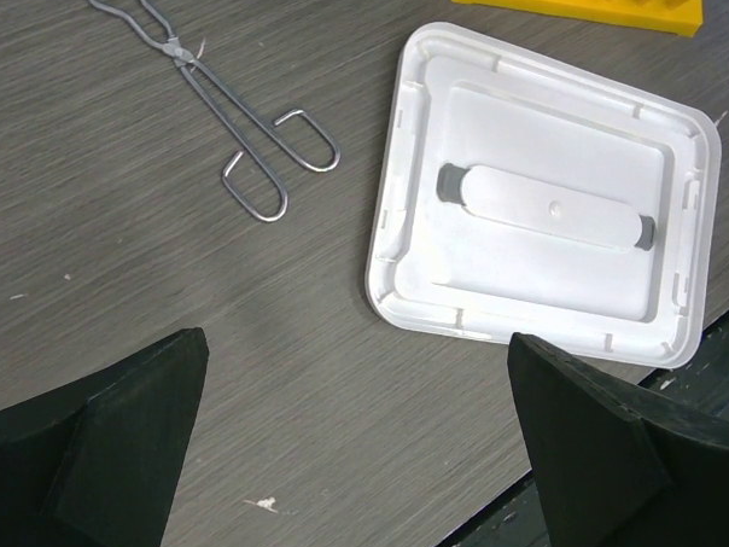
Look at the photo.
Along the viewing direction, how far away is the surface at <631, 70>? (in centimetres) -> 44.0
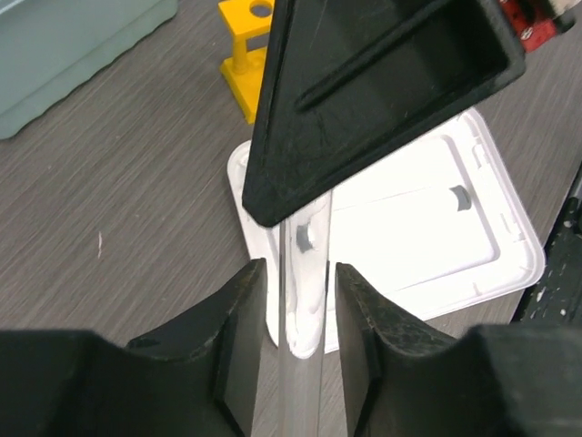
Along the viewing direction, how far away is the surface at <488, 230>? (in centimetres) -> 41.2
